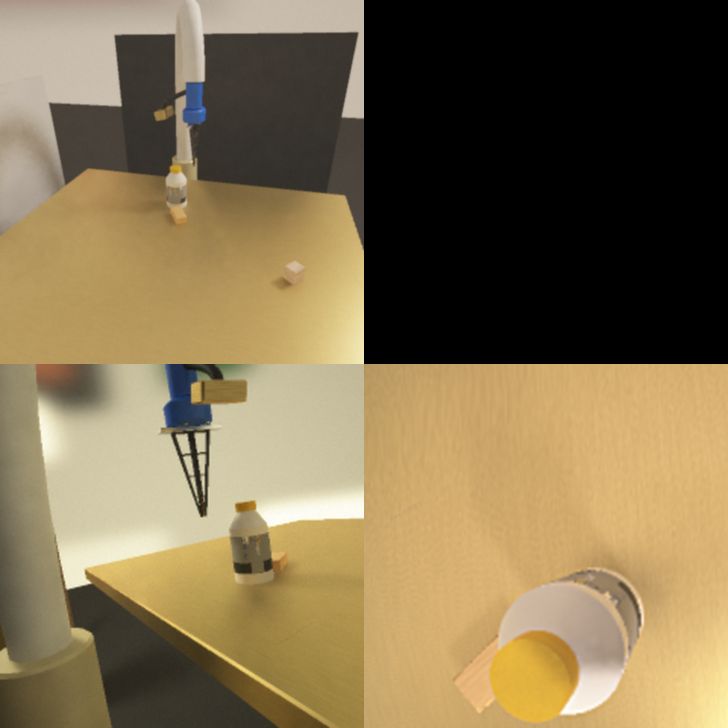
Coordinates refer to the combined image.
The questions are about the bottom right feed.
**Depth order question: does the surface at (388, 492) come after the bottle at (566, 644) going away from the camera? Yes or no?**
Yes.

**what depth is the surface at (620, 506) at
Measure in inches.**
9.3 inches.

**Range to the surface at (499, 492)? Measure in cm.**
26.1 centimetres.

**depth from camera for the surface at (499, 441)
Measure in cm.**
26.1 centimetres.

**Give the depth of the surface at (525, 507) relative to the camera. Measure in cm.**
25.5 centimetres.

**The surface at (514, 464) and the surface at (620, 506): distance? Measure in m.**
0.074 metres.

